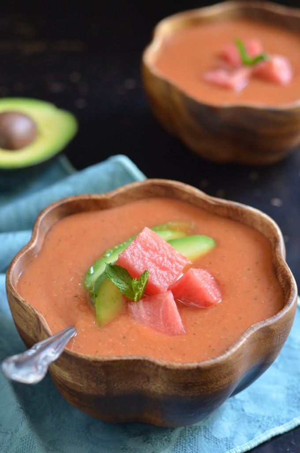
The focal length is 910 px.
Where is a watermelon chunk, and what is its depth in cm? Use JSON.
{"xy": [152, 261], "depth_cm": 47.7}
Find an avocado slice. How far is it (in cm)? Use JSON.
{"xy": [118, 249], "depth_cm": 50.2}
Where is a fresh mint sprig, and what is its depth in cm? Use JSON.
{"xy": [126, 281], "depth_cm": 46.6}
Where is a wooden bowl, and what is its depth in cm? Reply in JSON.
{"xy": [144, 374], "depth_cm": 43.4}
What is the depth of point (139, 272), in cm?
47.2
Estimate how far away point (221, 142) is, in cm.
66.2
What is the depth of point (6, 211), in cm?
60.3
